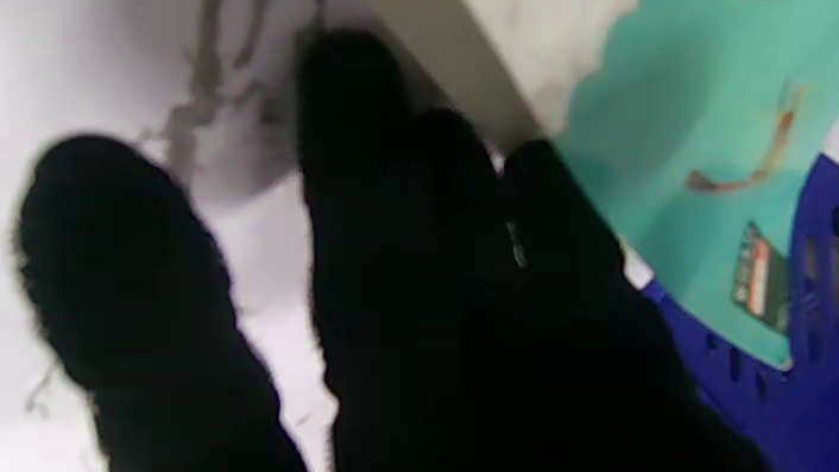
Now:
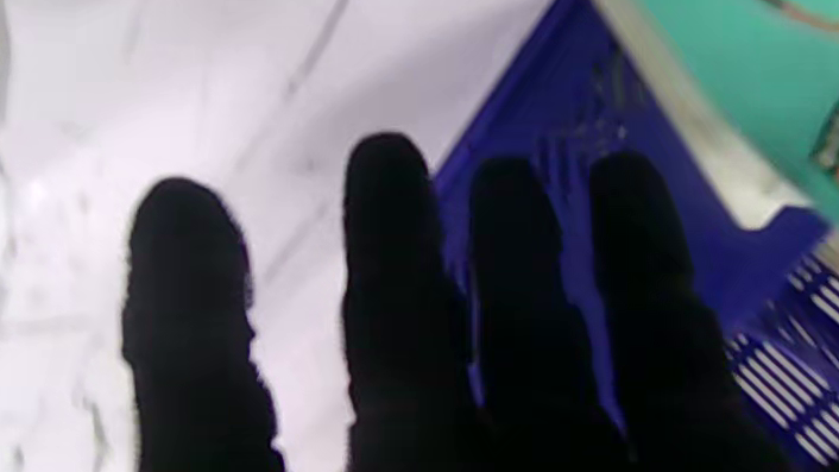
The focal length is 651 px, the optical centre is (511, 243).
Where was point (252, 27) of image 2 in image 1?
hidden
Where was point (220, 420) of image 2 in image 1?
on the gripper
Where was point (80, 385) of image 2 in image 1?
out of view
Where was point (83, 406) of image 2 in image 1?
out of view
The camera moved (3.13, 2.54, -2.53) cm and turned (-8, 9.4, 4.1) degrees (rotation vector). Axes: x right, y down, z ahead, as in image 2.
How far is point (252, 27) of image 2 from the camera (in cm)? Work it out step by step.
Same point in image 1: hidden, so can't triangulate
Depth by eye ≈ 16.6 cm
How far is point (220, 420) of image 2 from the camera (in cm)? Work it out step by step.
Same point in image 1: it moves with the camera, so can't triangulate
Depth by eye ≈ 8.5 cm
